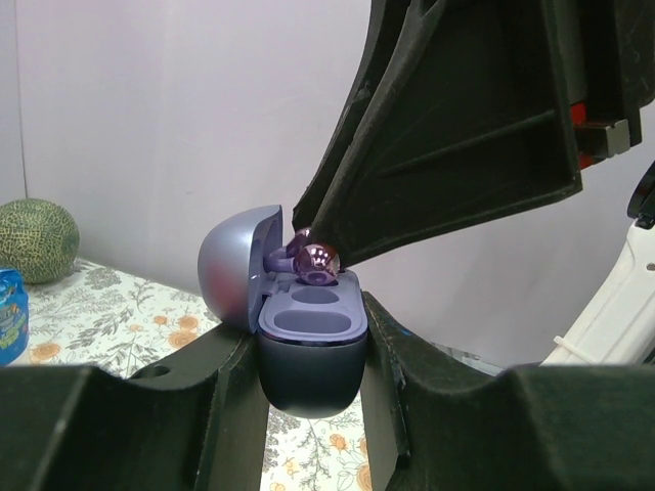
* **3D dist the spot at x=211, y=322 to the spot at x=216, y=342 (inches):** 21.2
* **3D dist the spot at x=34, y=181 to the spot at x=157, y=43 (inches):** 13.4
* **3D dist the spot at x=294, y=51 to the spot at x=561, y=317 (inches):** 22.3
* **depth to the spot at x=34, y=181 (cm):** 69.2
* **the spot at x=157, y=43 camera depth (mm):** 571
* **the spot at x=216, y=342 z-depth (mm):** 94
